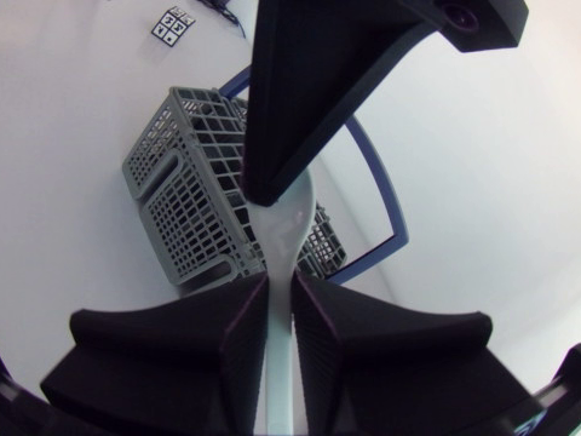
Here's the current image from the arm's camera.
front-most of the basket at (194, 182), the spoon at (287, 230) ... the spoon
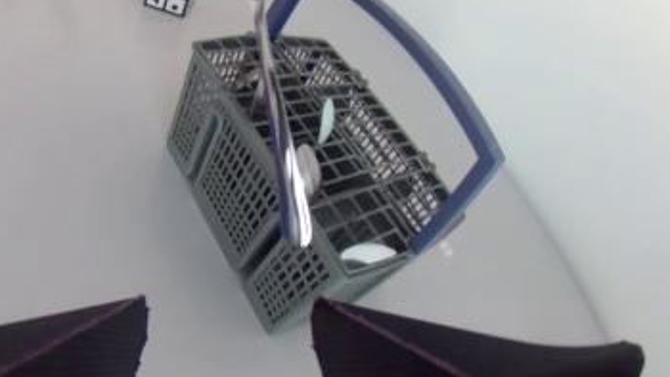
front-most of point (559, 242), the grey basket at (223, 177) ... the grey basket at (223, 177)
